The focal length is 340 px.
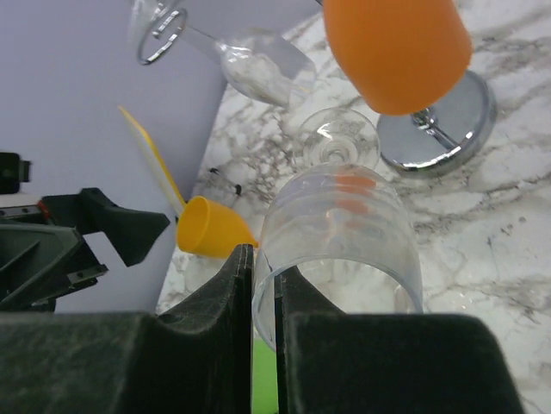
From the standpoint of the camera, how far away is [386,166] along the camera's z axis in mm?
464

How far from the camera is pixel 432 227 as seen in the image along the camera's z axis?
1.280ft

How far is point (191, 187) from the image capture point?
95.0 centimetres

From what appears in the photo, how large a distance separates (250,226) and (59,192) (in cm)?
44.4

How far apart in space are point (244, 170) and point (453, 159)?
1.464 feet

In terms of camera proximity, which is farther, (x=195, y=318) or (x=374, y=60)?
(x=374, y=60)

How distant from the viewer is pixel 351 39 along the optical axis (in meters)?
0.200

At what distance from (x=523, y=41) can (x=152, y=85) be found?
31.22 inches

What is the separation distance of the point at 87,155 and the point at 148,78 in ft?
0.845

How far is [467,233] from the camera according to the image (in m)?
0.360

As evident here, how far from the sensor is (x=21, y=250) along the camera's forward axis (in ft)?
0.814

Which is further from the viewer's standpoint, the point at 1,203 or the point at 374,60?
the point at 1,203

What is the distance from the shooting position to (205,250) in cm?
45.3

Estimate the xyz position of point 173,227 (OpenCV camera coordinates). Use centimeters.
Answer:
(-28.1, 4.8, 90.6)

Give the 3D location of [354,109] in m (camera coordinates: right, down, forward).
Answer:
(0.124, -0.163, 0.548)

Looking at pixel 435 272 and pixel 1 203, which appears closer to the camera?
pixel 1 203

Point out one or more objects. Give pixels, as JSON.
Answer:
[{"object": "clear wine glass", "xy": [337, 226]}]

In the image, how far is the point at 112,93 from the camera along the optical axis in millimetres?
810
